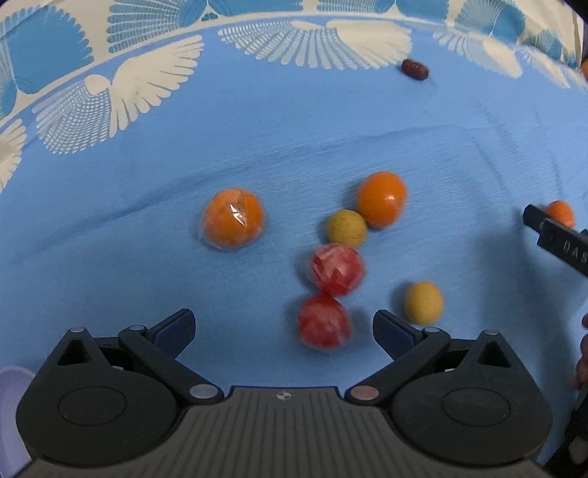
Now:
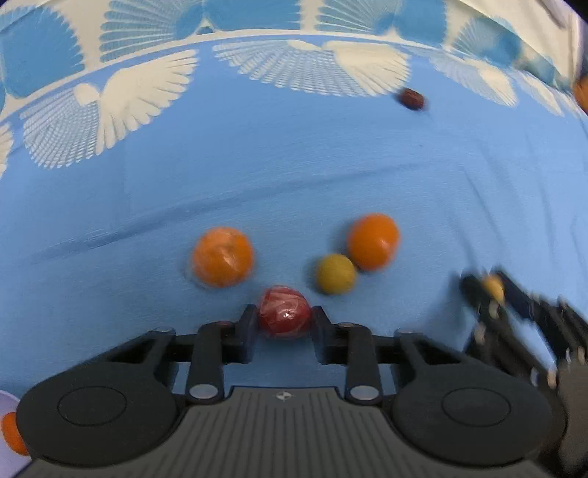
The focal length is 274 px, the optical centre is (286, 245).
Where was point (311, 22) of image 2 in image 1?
[314, 3]
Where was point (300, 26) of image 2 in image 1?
[302, 7]
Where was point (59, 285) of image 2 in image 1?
[74, 259]
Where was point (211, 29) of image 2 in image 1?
[216, 15]
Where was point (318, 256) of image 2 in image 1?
[328, 214]
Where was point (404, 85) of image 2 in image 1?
[407, 57]
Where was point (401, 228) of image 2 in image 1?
[409, 187]
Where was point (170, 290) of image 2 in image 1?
[182, 253]
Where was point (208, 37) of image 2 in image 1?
[213, 22]
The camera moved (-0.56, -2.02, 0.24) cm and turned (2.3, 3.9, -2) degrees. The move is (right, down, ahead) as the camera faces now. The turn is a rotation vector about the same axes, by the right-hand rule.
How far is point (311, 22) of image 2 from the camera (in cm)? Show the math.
Same point in image 1: (314, 3)
Lens distortion: too large to triangulate
Estimated depth ~ 29.7 cm
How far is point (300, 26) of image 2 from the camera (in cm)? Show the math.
Same point in image 1: (302, 7)
Lens distortion: too large to triangulate
Estimated depth ~ 29.9 cm
